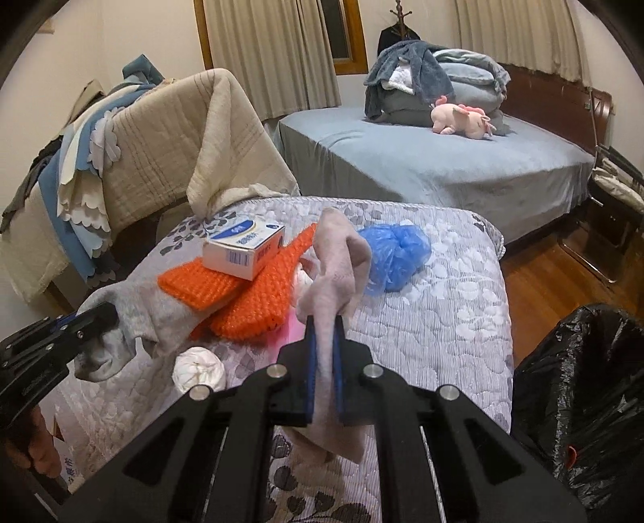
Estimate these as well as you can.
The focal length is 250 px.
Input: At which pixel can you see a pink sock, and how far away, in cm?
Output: (338, 258), 11.4cm
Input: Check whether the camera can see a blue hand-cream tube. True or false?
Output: False
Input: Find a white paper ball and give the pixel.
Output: (199, 368)
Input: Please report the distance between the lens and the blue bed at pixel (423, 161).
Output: 61.0cm
